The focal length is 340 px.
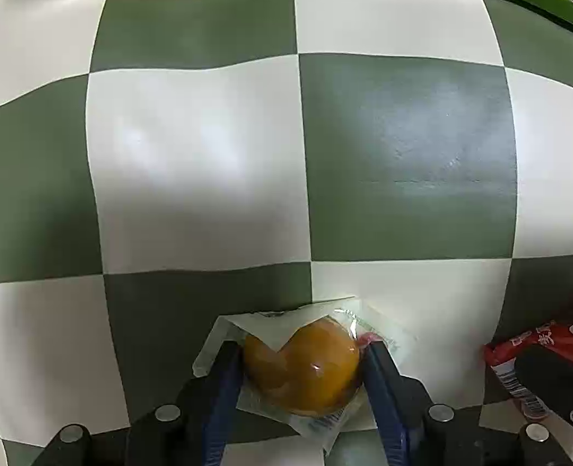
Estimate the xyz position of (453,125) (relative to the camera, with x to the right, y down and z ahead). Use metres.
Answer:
(0.051, -0.035, 0.092)

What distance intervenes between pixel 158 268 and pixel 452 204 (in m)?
0.095

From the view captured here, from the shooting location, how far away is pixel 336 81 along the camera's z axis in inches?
3.67

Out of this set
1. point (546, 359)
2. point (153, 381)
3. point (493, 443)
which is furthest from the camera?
point (153, 381)

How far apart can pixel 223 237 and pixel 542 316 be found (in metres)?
0.123

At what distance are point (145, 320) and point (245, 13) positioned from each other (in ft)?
0.360

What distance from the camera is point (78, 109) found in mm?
96

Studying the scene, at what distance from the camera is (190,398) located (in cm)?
7.7

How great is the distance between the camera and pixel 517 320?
0.332 ft

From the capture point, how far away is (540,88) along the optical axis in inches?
3.40

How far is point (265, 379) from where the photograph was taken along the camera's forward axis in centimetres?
9.3

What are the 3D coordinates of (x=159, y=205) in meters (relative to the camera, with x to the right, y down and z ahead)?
(-0.039, -0.009, 0.099)

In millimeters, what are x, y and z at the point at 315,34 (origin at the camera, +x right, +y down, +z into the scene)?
(8, -64, 93)

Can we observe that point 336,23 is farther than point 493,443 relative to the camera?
Yes

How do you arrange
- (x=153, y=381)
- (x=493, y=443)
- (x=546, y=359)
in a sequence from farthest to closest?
1. (x=153, y=381)
2. (x=546, y=359)
3. (x=493, y=443)

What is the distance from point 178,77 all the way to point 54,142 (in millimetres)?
50

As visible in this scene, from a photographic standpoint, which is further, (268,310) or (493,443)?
(268,310)

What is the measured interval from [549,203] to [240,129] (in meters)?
0.108

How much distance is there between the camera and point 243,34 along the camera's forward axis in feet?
0.318

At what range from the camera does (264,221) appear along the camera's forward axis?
0.330ft

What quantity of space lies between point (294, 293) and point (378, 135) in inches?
2.17

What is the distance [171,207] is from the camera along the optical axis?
9.9 cm
